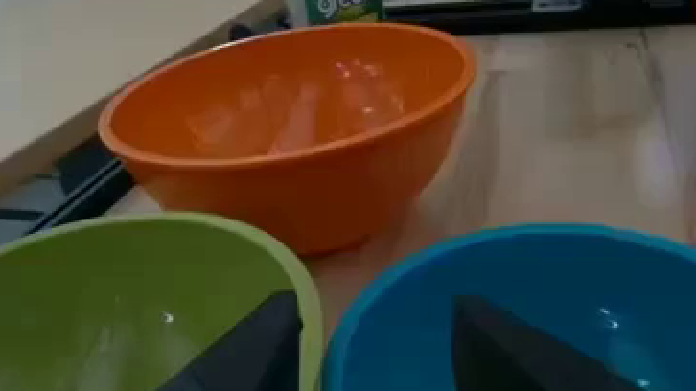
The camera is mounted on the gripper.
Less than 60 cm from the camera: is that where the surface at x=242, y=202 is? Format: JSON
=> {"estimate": true}
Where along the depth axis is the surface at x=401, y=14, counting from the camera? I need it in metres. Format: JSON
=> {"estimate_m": 0.79}
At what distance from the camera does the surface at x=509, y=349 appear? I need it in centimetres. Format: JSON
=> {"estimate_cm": 8}
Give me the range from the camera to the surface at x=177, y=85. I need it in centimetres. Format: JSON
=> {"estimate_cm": 43}
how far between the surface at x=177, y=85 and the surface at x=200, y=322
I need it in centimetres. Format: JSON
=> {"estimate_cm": 21}
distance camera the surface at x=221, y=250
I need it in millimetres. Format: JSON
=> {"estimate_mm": 269}
